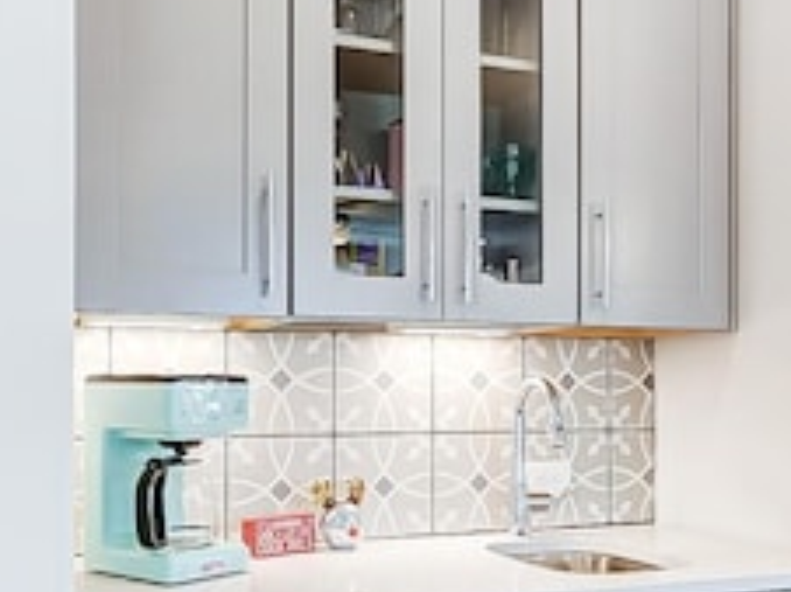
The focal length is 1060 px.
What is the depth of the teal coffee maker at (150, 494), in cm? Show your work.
Edge pixels: (166, 374), (166, 584)
Actual span ≈ 37.4 cm
Span in pixels = 584 - 374 = 210 px
Distance = focal length · actual span / span in pixels = 1060 · 37.4 / 210 = 188.8 cm
